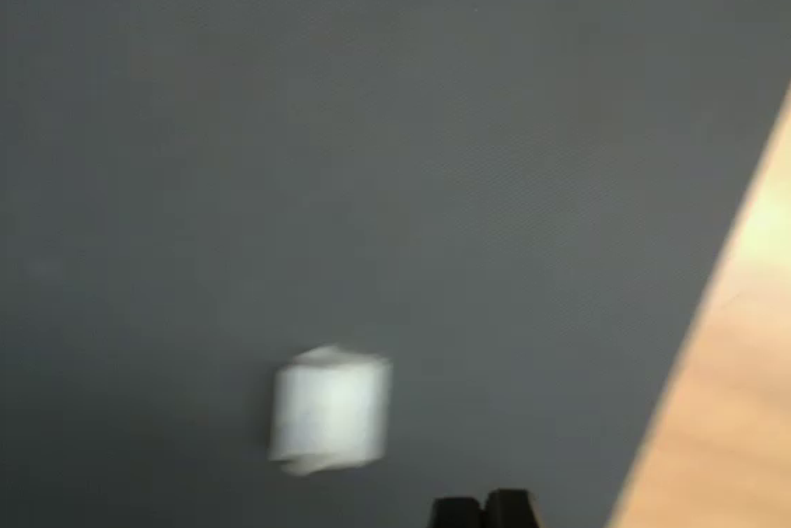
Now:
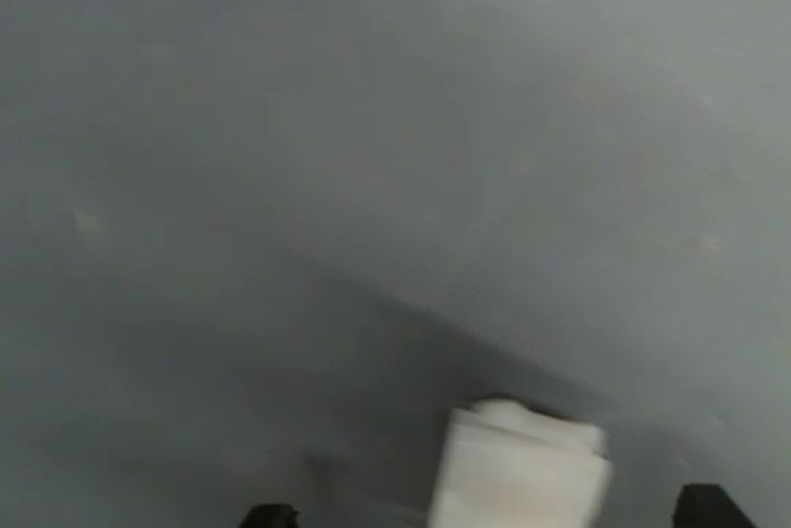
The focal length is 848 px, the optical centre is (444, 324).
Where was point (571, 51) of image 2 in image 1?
[325, 139]
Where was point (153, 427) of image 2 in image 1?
[91, 408]
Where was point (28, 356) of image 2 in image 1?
[5, 367]
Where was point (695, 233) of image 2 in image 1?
[413, 231]
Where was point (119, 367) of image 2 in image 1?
[68, 366]
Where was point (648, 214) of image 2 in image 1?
[385, 224]
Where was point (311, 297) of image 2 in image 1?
[193, 300]
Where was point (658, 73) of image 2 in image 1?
[373, 146]
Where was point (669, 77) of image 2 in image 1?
[379, 148]
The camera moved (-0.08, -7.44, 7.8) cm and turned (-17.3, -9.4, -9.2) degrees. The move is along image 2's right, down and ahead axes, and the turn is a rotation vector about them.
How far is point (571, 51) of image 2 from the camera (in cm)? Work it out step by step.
Match in image 1: (325, 139)
Lens distortion: small
With the camera's turn undone = (325, 139) rotated by (17.3, 9.4, 9.2) degrees = (516, -163)
Shift in y = -163 - 51 = -214 px
Pixels from centre = -163 - 324 = -487 px
Depth = (focal length * move down - pixels from centre * move ahead) / shift = (848 * (-7.44) - (-487) * 7.8) / (-214) = (-6309.12 - (-3798.6)) / (-214) = -2510.52 / (-214) = 11.7 cm
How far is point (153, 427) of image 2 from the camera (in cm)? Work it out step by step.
Match in image 1: (91, 408)
Lens distortion: small
With the camera's turn undone = (91, 408) rotated by (17.3, 9.4, 9.2) degrees = (251, 107)
Shift in y = 107 - 427 = -320 px
Pixels from centre = 107 - 324 = -217 px
Depth = (focal length * move down - pixels from centre * move ahead) / shift = (848 * (-7.44) - (-217) * 7.8) / (-320) = (-6309.12 - (-1692.6)) / (-320) = -4616.52 / (-320) = 14.4 cm
